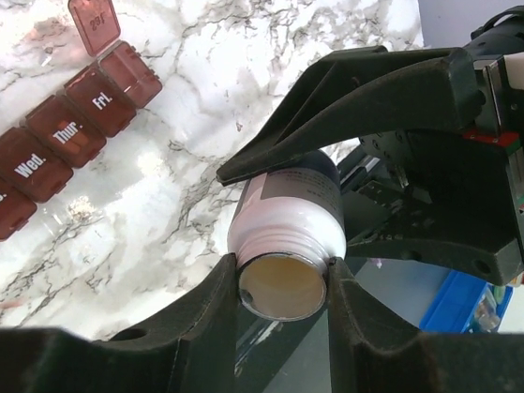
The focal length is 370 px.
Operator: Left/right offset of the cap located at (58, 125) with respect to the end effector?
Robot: left: 13.8 cm
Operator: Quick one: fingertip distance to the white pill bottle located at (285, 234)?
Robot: 1.9 cm
